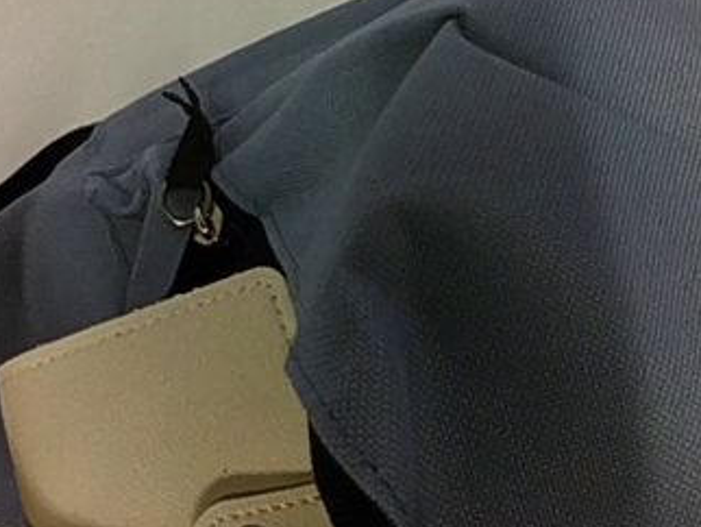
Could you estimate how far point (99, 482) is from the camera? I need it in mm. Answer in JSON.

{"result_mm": 139}

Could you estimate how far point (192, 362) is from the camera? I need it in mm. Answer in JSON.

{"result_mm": 140}

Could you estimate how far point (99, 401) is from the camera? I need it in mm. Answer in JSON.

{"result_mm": 142}

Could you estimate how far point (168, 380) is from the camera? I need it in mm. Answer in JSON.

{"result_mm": 141}

